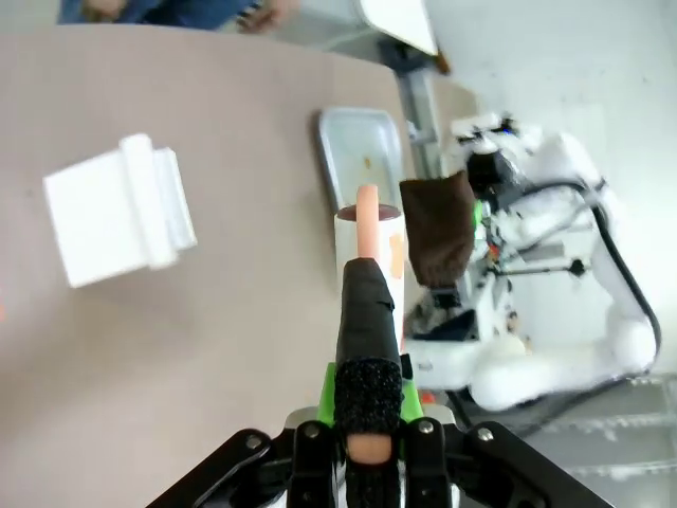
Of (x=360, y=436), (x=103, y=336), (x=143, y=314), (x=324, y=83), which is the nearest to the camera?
(x=360, y=436)

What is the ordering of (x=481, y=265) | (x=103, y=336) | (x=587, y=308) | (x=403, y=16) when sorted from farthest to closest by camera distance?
1. (x=587, y=308)
2. (x=481, y=265)
3. (x=403, y=16)
4. (x=103, y=336)

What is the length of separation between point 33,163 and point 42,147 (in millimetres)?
18

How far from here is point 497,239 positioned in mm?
1948

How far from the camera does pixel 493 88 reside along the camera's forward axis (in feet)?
10.299

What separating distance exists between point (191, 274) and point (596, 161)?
353.7 cm

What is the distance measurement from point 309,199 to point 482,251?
1.604 meters

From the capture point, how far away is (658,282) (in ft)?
8.941

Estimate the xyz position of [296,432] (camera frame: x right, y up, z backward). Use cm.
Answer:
(-1.2, -4.7, -9.8)

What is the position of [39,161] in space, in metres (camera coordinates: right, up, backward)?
(-0.269, 0.088, -0.263)

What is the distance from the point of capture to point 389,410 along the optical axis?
4.03 inches

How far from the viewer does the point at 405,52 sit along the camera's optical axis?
3.214m

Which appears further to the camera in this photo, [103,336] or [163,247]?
[103,336]

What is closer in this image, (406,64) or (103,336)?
(103,336)

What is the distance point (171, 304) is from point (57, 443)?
0.638 ft

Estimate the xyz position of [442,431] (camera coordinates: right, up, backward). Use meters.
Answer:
(0.028, -0.047, -0.095)

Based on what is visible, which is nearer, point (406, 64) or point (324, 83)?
point (324, 83)

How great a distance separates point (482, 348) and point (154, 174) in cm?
85.4

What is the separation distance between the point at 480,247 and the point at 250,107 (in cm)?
170.1

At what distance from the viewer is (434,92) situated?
1.813m

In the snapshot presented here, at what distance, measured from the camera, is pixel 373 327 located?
0.399 ft

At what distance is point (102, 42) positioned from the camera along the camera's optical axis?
0.306 m

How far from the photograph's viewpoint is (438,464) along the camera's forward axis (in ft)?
0.275
